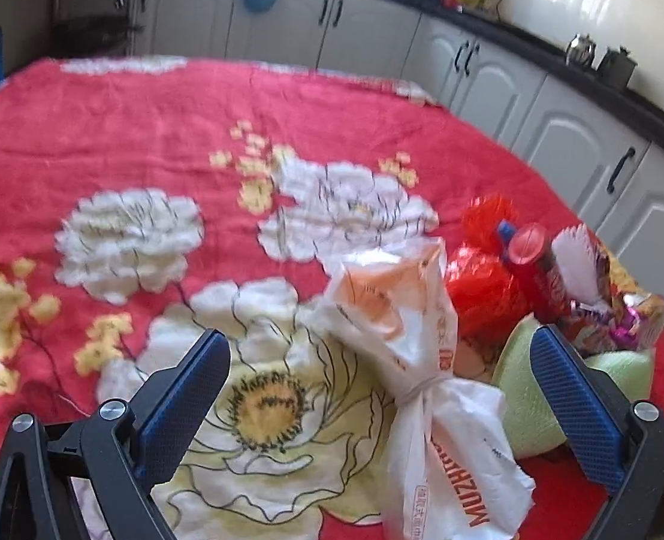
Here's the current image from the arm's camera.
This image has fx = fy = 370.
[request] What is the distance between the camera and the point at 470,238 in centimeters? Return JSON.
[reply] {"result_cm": 27.6}
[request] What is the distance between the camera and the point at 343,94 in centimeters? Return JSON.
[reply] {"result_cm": 52.6}
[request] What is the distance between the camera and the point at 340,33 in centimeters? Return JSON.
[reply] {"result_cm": 136.0}
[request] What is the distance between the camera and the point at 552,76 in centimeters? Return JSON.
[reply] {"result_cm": 79.6}
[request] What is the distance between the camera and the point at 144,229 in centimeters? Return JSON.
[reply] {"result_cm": 24.0}
